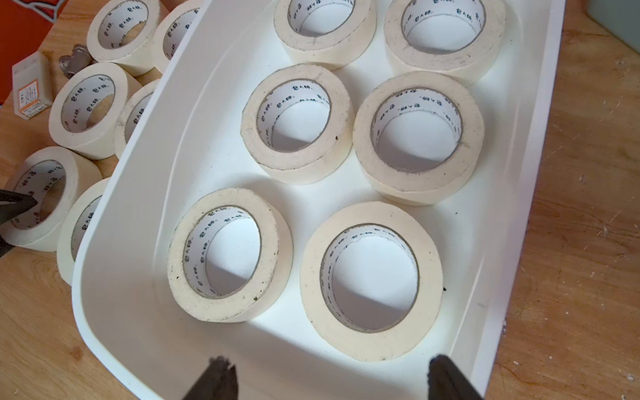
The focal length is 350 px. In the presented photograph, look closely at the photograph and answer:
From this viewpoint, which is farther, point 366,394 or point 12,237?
point 12,237

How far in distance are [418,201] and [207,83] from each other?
0.851ft

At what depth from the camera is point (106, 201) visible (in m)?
0.318

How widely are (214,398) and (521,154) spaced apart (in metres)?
0.235

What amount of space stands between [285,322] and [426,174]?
177 mm

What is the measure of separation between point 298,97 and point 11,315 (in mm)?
404

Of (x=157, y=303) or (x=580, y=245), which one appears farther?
(x=157, y=303)

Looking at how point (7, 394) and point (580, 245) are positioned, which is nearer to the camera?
point (580, 245)

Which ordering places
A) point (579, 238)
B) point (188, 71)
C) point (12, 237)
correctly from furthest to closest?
point (12, 237) → point (188, 71) → point (579, 238)

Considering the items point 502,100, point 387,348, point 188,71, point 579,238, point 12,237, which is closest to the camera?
point 387,348

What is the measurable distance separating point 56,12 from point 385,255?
71.2 cm

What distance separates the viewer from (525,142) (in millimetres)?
238

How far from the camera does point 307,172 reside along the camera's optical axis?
13.46 inches

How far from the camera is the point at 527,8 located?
318 millimetres

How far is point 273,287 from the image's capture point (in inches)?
12.33

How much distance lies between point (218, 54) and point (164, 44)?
0.104m

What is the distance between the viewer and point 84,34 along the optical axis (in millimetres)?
547

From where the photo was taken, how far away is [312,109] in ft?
1.283

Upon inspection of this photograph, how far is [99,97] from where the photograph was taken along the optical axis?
48.3 cm

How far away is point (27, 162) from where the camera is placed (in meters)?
0.441

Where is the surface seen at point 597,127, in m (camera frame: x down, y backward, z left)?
(-0.062, -0.308, -0.253)

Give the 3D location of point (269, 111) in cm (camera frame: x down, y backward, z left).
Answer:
(-9.2, -38.1, 5.5)

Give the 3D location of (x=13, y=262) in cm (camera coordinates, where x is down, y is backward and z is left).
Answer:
(7.0, -44.4, 37.5)
